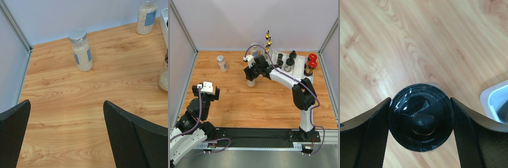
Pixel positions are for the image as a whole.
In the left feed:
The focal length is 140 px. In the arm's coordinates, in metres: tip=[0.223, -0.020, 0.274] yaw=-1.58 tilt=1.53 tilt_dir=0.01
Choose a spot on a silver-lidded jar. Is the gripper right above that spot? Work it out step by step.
Silver-lidded jar: at (81, 50)
Where the gripper would land: (95, 154)
Offset right in the image ≈ -0.001 m
Offset up in the image ≈ 0.289 m
Image right, in the arm's axes = (cos(yaw), sin(yaw)) = (cos(-1.58), sin(-1.58)) = (-0.009, -1.000)
Image up, in the arm's axes = (-sin(yaw), cos(yaw)) = (1.000, -0.009)
Move = offset right * image right + offset up * image up = -0.001 * (-0.009, -1.000) + 0.289 * (1.000, -0.009) = (0.289, -0.002) m
New position = tip + move = (0.223, -0.020) + (0.289, -0.002) = (0.512, -0.022) m
Distance to move = sqrt(0.289^2 + (-0.002)^2) = 0.289 m
Lined up (within 0.02 m)? 0.289 >= 0.02, so no
